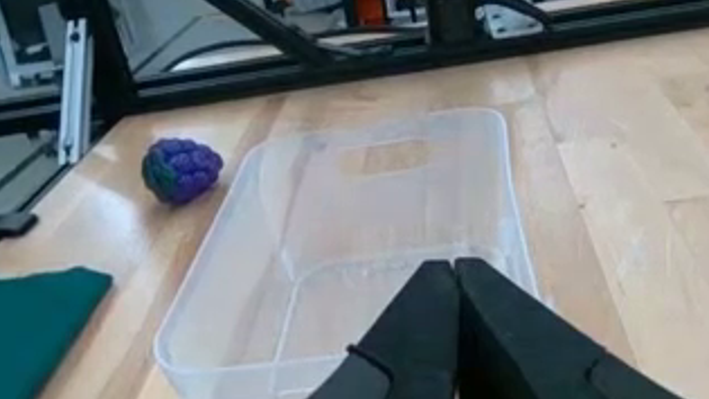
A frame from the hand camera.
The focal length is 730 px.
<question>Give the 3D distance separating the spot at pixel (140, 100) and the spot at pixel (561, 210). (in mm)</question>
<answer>Around 482 millimetres, point to point.</answer>
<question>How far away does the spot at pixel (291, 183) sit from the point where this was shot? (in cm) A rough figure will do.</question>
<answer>The camera is 49 centimetres from the spot at pixel (291, 183).</answer>
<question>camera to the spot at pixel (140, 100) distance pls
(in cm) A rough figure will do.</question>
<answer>It's about 76 centimetres away.</answer>
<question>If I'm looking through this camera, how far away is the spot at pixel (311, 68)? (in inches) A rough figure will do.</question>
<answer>Looks like 28 inches.</answer>
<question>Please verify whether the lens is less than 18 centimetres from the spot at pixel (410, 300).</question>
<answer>yes</answer>
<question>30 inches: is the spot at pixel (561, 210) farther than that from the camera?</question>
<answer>no</answer>
